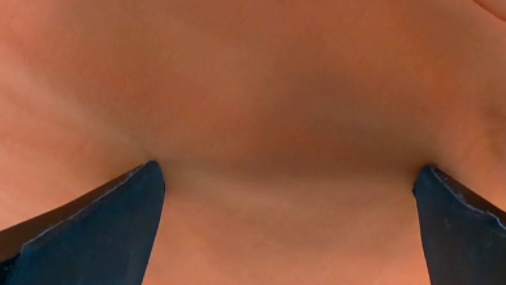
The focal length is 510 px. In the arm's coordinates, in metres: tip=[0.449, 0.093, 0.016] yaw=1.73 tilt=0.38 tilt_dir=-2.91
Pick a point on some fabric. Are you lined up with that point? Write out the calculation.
Fabric: pixel (299, 1)
Going straight down, the gripper lands at: (288, 176)
Gap right in the image ≈ 0.003 m
Gap up in the image ≈ 0.053 m
Image right, in the arm's axes = (cos(yaw), sin(yaw)) = (cos(1.73), sin(1.73)) = (-0.159, 0.987)
Image up, in the arm's axes = (-sin(yaw), cos(yaw)) = (-0.987, -0.159)
Move = gap right × image right + gap up × image up = 0.003 × (-0.159, 0.987) + 0.053 × (-0.987, -0.159) = (-0.053, -0.005) m
Target = tip + move = (0.449, 0.093) + (-0.053, -0.005) = (0.396, 0.088) m
Length of the move = √((-0.053)² + (-0.005)²) = 0.053 m
Lined up (within 0.02 m)? 0.053 ≥ 0.02, so no
